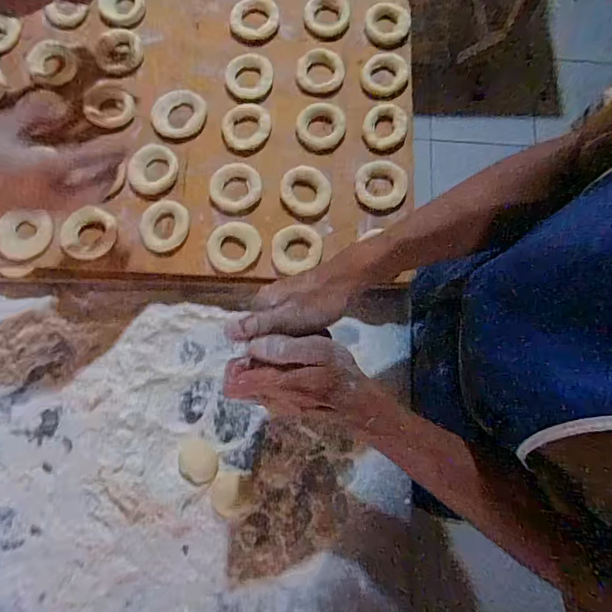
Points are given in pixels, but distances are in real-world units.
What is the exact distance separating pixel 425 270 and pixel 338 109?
264 mm

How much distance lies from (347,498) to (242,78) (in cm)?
53.5

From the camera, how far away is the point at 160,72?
0.58 m

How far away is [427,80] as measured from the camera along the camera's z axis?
61.0 centimetres

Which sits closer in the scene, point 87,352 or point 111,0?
point 87,352

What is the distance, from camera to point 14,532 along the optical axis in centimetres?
48.2

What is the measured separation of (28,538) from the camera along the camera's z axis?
48.1cm

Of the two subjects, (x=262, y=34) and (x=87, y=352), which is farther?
(x=262, y=34)

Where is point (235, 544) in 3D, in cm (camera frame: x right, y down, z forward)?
(-7.7, 26.1, 48.2)

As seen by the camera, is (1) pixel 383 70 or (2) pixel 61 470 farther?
(1) pixel 383 70

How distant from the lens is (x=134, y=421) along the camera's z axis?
483mm

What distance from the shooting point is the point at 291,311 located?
14.45 inches

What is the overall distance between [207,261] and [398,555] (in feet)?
1.28

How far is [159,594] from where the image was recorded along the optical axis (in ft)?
1.54

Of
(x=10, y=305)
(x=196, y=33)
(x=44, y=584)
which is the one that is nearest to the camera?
(x=44, y=584)

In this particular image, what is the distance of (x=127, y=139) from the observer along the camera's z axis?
54.8 cm

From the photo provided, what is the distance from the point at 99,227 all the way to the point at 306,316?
30.6 centimetres

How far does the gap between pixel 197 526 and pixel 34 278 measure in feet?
1.14

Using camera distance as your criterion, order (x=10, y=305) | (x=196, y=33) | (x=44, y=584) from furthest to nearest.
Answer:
(x=196, y=33), (x=10, y=305), (x=44, y=584)

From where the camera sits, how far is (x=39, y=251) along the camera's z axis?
1.699 ft

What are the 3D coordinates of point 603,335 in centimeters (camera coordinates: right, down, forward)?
(24.9, 2.4, 36.8)

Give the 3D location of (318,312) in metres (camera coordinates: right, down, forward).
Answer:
(0.010, 0.006, 0.370)

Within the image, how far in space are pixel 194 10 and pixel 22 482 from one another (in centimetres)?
62.8
